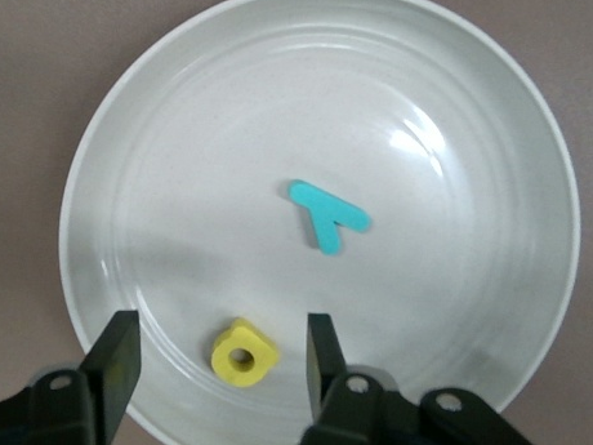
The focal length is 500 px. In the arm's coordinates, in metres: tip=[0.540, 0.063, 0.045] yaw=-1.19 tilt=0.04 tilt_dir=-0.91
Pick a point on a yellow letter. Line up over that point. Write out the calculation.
Yellow letter: at (241, 351)
Where the gripper would land: (228, 288)
Gap right in the image ≈ 0.005 m
Gap up in the image ≈ -0.028 m
Image right, in the arm's axes = (cos(yaw), sin(yaw)) = (cos(-1.19), sin(-1.19)) = (0.372, -0.928)
Image up, in the arm's axes = (-sin(yaw), cos(yaw)) = (0.928, 0.372)
Move = gap right * image right + gap up * image up = 0.005 * (0.372, -0.928) + (-0.028) * (0.928, 0.372) = (-0.024, -0.015) m
New position = tip + move = (0.540, 0.063) + (-0.024, -0.015) = (0.516, 0.048) m
Distance to move = sqrt((-0.024)^2 + (-0.015)^2) = 0.028 m
Lined up already (within 0.02 m)? 0.028 >= 0.02, so no
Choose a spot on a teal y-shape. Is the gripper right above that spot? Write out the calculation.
Teal y-shape: at (330, 213)
Where the gripper would land: (228, 288)
Gap right in the image ≈ 0.042 m
Gap up in the image ≈ 0.033 m
Image right, in the arm's axes = (cos(yaw), sin(yaw)) = (cos(-1.19), sin(-1.19)) = (0.372, -0.928)
Image up, in the arm's axes = (-sin(yaw), cos(yaw)) = (0.928, 0.372)
Move = gap right * image right + gap up * image up = 0.042 * (0.372, -0.928) + 0.033 * (0.928, 0.372) = (0.046, -0.027) m
New position = tip + move = (0.540, 0.063) + (0.046, -0.027) = (0.586, 0.036) m
Distance to move = sqrt(0.046^2 + (-0.027)^2) = 0.053 m
Lined up (within 0.02 m)? 0.053 >= 0.02, so no
